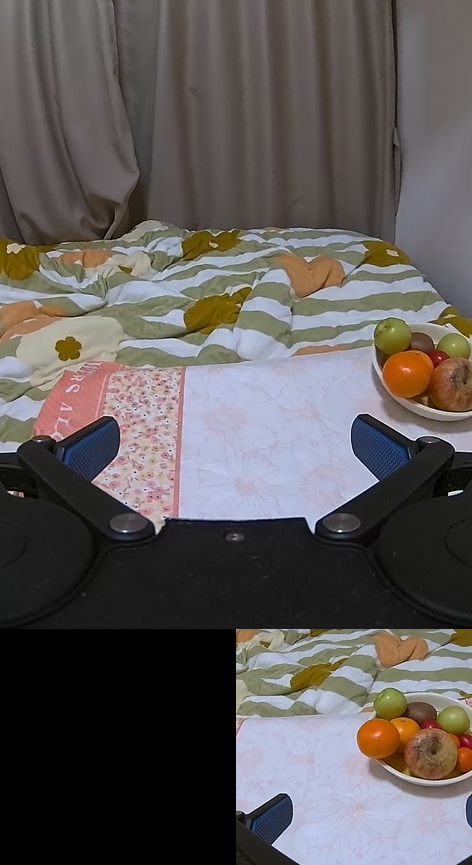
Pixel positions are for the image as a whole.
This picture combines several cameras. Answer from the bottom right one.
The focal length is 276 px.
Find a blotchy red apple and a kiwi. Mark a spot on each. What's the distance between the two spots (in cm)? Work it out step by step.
Blotchy red apple: at (430, 753), depth: about 34.8 cm
Kiwi: at (421, 710), depth: about 44.2 cm
Difference in the image plane: about 6.2 cm
Depth difference = 44.2 - 34.8 = 9.4 cm
Straight-line distance = sqrt(difference in the image plane^2 + depth difference^2) = sqrt(6.2^2 + 9.4^2) = 11.3 cm
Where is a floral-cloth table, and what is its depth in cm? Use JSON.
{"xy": [336, 784], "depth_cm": 39.7}
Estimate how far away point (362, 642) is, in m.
1.07
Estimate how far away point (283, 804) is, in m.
0.12
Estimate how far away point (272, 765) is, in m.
0.42
